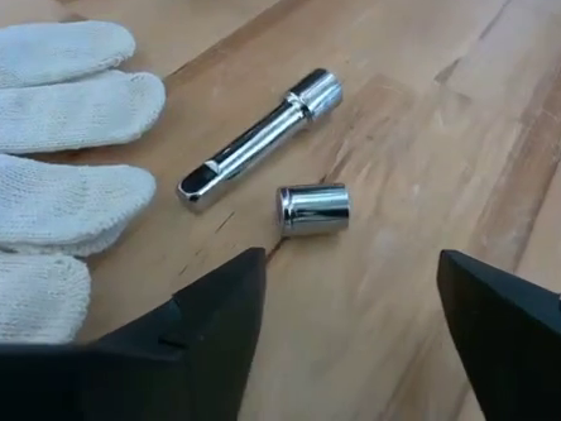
**I want to know the distance between the gripper fingertips and the silver extension bar.**
It measures 5.6 centimetres.

**I'd like the distance from the camera to the white glove.**
Somewhere near 11.7 centimetres.

**How far is the small silver socket from the fingertips, broken down into sideways, up-down and forward-back?**
It needs 1.0 centimetres to the left, 0.8 centimetres up and 2.1 centimetres forward.

**My fingers vs the white glove: how far apart, left to right?**
My estimate is 9.9 centimetres to the left.

**Need the vertical delta between the gripper's pointing axis and the white glove in tool coordinates.**
Shift 2.0 centimetres up to line up.

